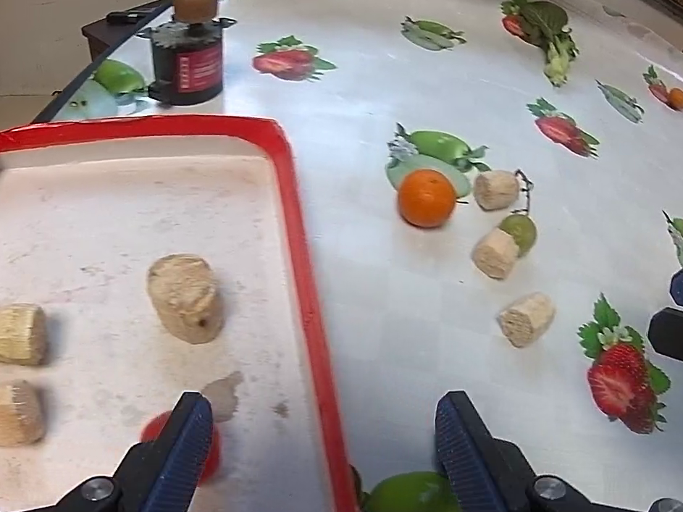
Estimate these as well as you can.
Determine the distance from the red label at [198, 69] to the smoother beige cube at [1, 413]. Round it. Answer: 27 centimeters
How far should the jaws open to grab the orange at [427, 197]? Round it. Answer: 3 centimeters
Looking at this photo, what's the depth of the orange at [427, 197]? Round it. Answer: 25 centimeters
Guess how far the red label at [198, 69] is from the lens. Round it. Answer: 30 centimeters
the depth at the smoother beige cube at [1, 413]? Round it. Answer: 14 centimeters
